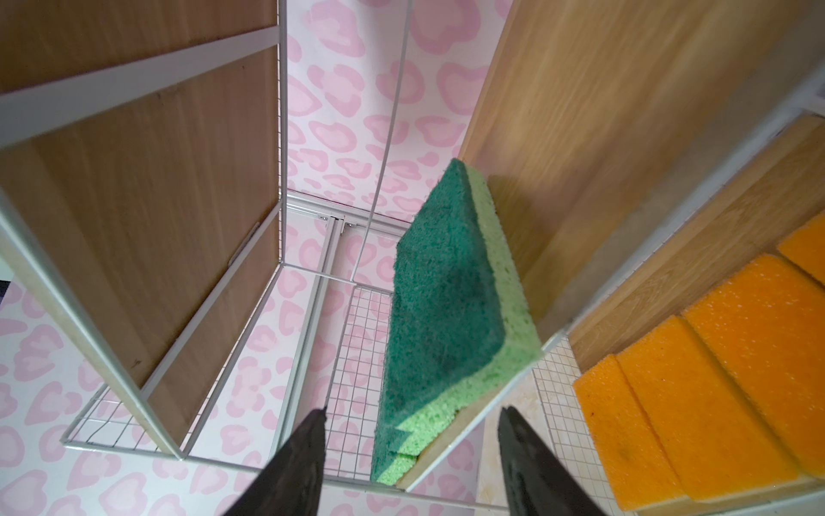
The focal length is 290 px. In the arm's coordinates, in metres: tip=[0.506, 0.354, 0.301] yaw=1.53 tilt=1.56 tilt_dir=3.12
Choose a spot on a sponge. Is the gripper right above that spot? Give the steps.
Sponge: pixel (646, 484)
Spot straight below the gripper: (507, 443)
Gap right in the picture ≈ -0.126 m (measured in the arm's xy plane; from this camera angle, the point appears right of the landing spot)
Gap up in the picture ≈ 0.074 m (measured in the arm's xy plane; from this camera angle, the point appears below the landing spot)
Picture right, in the arm's axes = (cos(yaw), sin(yaw)) = (cos(1.53), sin(1.53)) = (0.041, 0.999)
Picture up, in the arm's axes = (-sin(yaw), cos(yaw)) = (-0.999, 0.041)
Move = gap right × picture right + gap up × picture up = -0.126 × (0.041, 0.999) + 0.074 × (-0.999, 0.041) = (-0.079, -0.123) m
New position = tip + move = (0.506, 0.354) + (-0.079, -0.123) = (0.427, 0.231) m
Length of the move = √((-0.079)² + (-0.123)²) = 0.146 m
Lined up (within 0.02 m)? 0.146 ≥ 0.02, so no
